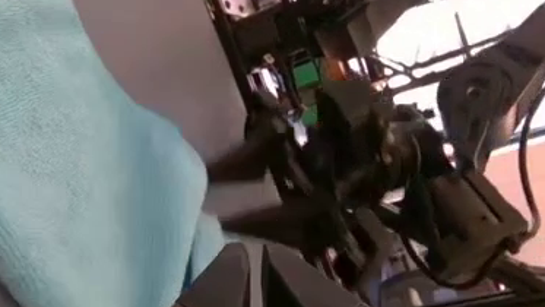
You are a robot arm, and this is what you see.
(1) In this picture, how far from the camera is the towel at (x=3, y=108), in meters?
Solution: 0.201 meters
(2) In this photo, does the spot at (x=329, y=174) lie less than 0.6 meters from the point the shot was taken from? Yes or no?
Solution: yes
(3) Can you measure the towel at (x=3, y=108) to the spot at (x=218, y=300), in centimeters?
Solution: 17.6 centimeters
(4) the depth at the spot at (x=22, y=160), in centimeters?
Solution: 20.3 centimeters
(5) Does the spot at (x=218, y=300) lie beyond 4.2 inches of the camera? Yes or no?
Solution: no
